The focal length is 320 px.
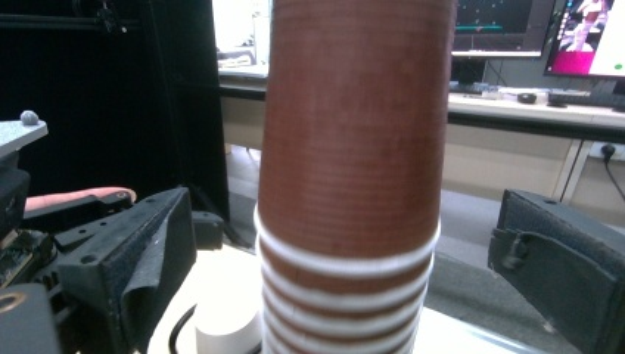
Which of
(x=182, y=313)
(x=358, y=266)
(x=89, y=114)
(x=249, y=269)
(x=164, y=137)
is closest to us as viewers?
(x=358, y=266)

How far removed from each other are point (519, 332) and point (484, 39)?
1253 millimetres

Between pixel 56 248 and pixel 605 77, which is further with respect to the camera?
pixel 605 77

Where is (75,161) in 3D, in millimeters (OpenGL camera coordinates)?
(-920, 61, -1239)

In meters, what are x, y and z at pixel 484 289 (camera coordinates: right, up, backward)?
(0.736, -0.481, -1.361)

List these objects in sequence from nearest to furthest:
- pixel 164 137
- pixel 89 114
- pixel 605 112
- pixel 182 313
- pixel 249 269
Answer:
1. pixel 182 313
2. pixel 249 269
3. pixel 605 112
4. pixel 89 114
5. pixel 164 137

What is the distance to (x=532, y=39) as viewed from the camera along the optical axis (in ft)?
4.546

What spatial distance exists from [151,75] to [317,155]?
5.178ft

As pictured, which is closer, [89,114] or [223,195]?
[89,114]

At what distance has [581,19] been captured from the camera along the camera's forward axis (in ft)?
4.222

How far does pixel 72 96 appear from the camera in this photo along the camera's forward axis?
3.930 feet

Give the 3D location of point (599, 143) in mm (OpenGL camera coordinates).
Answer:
(1017, 118, -1127)

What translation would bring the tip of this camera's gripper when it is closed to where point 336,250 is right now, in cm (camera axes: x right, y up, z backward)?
(-0.4, -0.7, 5.2)

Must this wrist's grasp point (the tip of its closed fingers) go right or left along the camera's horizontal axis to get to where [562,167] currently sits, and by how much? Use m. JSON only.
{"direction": "right", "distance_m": 0.961}

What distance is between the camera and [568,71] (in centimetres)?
137.2

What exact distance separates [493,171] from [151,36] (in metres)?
1.550

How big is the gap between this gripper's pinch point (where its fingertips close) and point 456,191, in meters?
1.530

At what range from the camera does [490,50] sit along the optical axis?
148.2cm

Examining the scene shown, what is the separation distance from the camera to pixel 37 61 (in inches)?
43.09

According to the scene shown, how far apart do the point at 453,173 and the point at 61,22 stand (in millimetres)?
1654

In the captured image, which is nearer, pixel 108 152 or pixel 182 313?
pixel 182 313

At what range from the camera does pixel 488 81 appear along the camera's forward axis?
1794 mm

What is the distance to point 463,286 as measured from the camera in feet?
4.529

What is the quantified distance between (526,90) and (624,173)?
545 millimetres

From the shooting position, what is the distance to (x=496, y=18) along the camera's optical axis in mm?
1422

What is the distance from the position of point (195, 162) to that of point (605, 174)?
1.632 meters

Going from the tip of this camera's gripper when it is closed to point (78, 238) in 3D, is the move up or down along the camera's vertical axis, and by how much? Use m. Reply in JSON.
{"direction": "down", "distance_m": 0.024}
